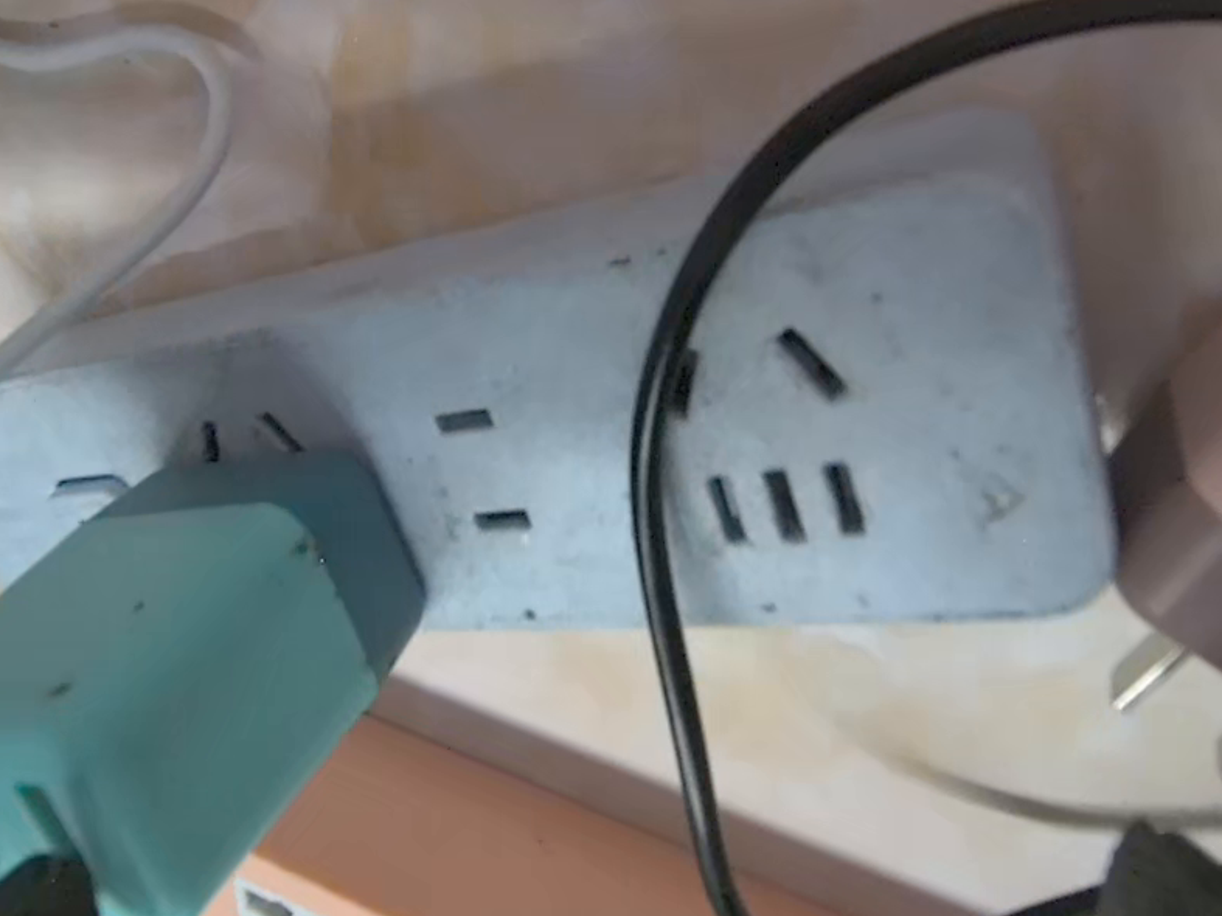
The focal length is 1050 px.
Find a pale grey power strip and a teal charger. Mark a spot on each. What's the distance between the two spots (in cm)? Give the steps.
Pale grey power strip: pixel (884, 443), depth ~ 10.5 cm
Teal charger: pixel (128, 714), depth ~ 10.0 cm
Gap across the image ~ 7.7 cm
Depth gap = 10.5 - 10.0 = 0.5 cm
Distance = sqrt(gap across the image**2 + depth gap**2) = sqrt(7.7**2 + 0.5**2) = 7.7 cm
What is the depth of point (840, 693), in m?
0.15
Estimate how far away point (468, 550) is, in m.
0.13
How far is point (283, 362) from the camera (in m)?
0.13
